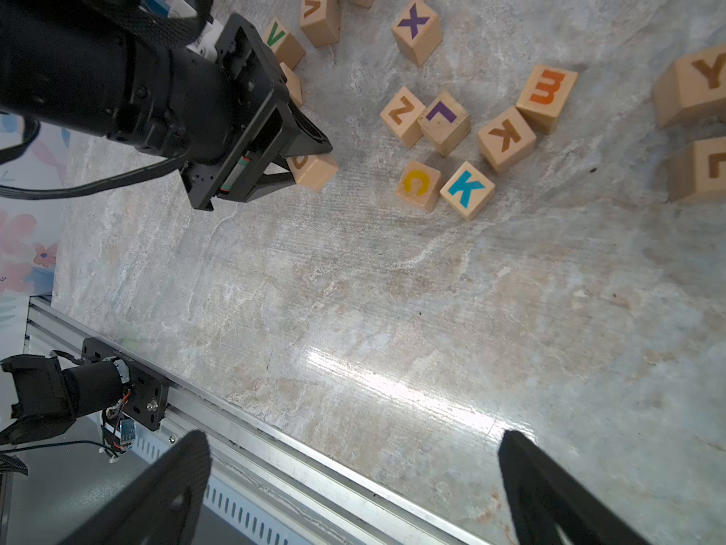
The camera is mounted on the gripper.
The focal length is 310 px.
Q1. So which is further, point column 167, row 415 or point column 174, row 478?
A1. Point column 167, row 415

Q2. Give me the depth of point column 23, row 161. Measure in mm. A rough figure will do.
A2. 529 mm

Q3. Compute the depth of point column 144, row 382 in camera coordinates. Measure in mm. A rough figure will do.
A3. 418 mm

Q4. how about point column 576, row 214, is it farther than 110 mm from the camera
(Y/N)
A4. Y

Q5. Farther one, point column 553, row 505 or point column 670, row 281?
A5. Point column 670, row 281

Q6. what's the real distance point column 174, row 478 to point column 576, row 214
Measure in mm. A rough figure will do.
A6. 278 mm

